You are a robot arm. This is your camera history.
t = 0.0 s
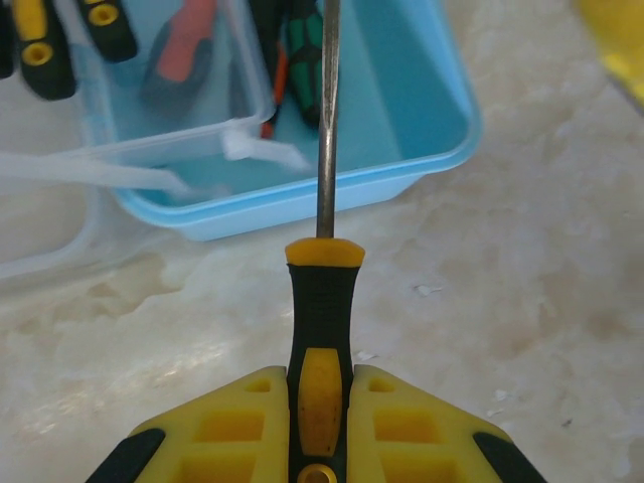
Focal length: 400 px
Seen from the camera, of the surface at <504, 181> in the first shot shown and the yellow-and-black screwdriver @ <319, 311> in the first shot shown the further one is the surface at <504, 181> in the first shot shown.
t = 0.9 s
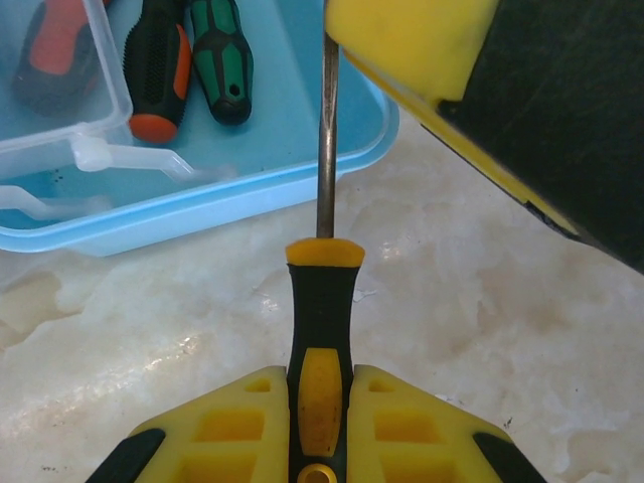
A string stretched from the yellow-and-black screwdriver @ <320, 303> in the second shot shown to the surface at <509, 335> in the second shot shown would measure 18.9 centimeters.
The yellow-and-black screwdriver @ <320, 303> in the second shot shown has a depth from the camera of 8.1 centimeters.
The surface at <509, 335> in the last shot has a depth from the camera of 22.8 centimeters.
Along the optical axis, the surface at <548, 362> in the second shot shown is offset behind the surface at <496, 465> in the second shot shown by 17.5 centimeters.
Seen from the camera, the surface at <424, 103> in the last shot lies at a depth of 5.8 centimeters.
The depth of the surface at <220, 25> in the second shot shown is 19.3 centimeters.
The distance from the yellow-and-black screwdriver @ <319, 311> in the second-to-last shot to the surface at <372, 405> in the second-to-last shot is 2.1 centimeters.
